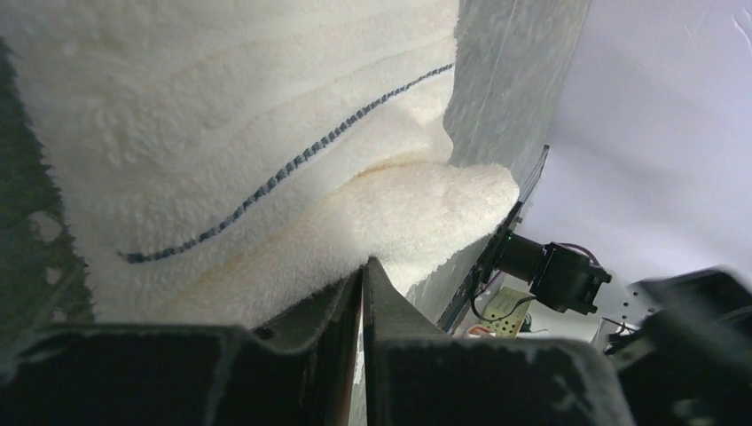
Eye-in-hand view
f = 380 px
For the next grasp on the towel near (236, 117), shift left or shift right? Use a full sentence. In this image, the towel near (236, 117) sits on the gripper's left.
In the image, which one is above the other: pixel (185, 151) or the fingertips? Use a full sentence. In the image, pixel (185, 151) is above the fingertips.
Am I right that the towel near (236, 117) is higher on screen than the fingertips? Yes.
